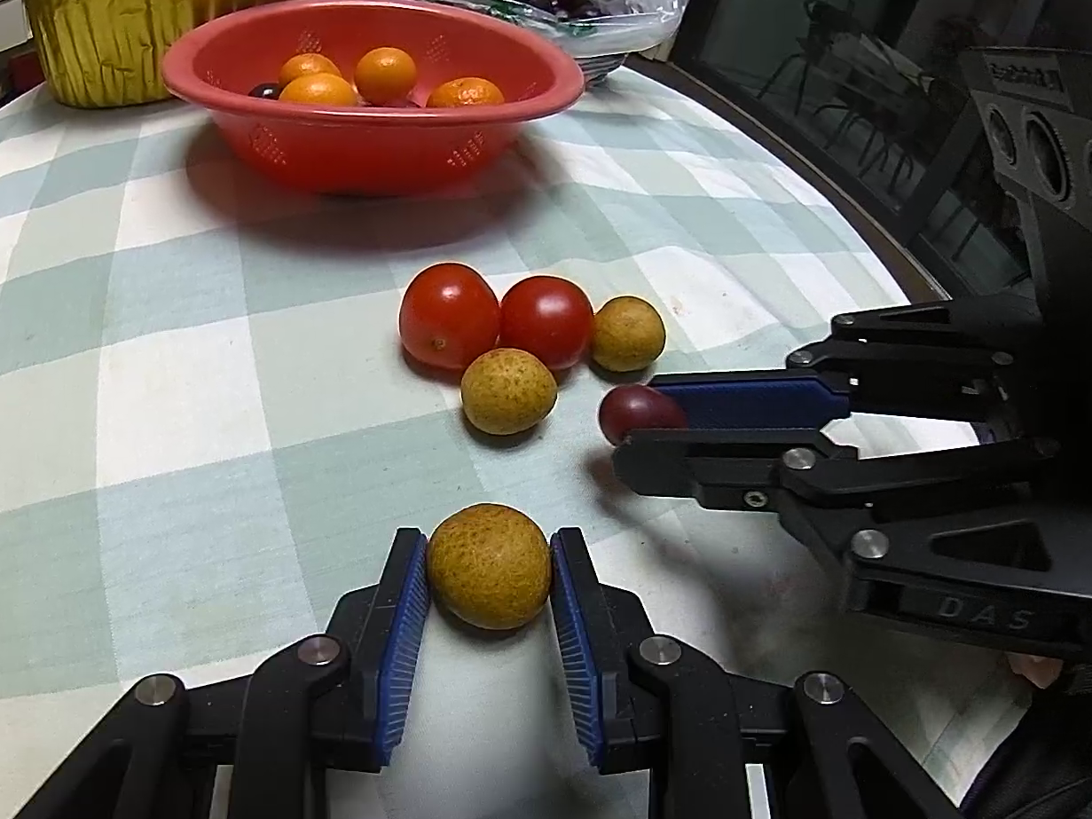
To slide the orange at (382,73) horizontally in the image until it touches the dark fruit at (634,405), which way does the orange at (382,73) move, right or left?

right

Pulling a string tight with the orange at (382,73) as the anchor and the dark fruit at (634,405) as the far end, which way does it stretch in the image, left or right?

right

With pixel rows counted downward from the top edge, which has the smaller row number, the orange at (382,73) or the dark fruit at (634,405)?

the orange

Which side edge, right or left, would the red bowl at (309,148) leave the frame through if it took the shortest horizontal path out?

left

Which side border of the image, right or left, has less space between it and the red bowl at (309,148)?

left

